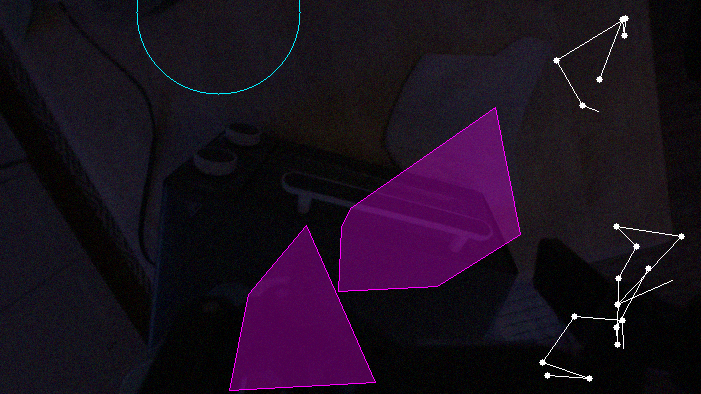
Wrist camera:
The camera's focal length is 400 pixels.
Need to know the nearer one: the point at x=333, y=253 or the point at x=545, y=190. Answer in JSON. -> {"estimate": "point at x=333, y=253"}
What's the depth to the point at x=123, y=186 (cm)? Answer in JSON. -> {"estimate_cm": 59.3}
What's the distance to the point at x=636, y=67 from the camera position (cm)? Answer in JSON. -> {"estimate_cm": 50.4}
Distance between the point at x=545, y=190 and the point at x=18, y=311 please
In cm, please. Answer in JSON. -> {"estimate_cm": 150.0}
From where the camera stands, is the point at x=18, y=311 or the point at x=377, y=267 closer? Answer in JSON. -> {"estimate": "point at x=377, y=267"}
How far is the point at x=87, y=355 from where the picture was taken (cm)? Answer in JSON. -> {"estimate_cm": 140.9}
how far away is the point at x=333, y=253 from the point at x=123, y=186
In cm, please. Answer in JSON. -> {"estimate_cm": 38.4}
